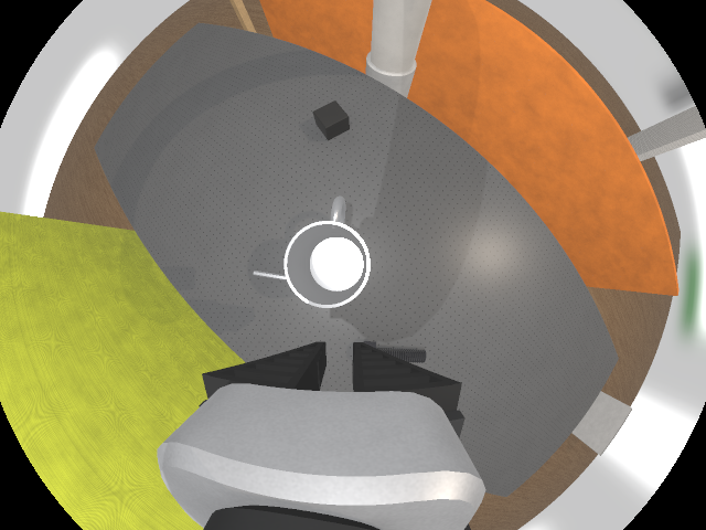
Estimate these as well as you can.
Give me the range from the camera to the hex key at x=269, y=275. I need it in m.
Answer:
Looks like 0.318 metres.
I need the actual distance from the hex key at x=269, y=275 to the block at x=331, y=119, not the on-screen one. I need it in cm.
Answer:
Close to 23.5 centimetres.
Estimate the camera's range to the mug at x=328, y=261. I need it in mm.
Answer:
319 millimetres or so.
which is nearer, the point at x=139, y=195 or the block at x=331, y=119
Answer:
The block at x=331, y=119 is closer.
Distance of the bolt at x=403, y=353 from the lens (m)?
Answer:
Maybe 0.300 metres.
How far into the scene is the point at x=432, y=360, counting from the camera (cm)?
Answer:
About 32.1 centimetres.
